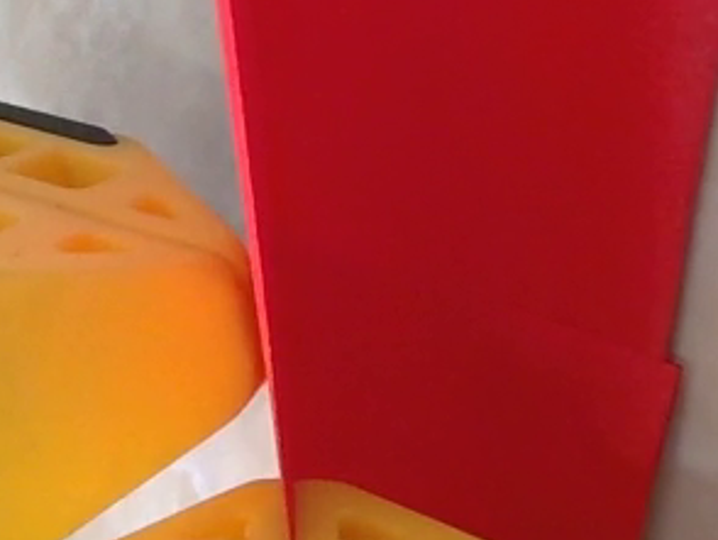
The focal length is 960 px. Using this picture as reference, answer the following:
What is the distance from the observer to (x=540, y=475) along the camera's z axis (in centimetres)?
10.2

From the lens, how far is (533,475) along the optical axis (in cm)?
10.3

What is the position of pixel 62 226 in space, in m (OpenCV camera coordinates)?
(-0.027, -0.004, 0.087)

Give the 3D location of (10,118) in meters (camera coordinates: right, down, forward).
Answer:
(-0.042, -0.018, 0.113)

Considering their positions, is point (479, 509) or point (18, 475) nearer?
point (18, 475)

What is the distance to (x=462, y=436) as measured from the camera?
103 millimetres

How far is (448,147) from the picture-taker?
3.89 inches

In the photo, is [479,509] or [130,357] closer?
[130,357]

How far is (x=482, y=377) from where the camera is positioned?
4.03 inches

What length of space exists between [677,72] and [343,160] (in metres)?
0.033

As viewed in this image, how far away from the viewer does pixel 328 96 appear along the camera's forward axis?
3.82 inches

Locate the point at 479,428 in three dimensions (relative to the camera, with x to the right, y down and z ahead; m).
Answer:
(0.012, 0.016, 0.103)

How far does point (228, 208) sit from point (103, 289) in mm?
82

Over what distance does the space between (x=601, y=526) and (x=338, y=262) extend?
1.47 inches

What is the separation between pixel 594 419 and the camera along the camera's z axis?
0.327 feet

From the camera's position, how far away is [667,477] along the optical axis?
0.322ft

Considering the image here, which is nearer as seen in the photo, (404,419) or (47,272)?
(47,272)

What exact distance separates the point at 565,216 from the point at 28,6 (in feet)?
0.620

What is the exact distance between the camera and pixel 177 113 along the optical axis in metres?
0.176

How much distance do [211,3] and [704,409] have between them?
0.109m
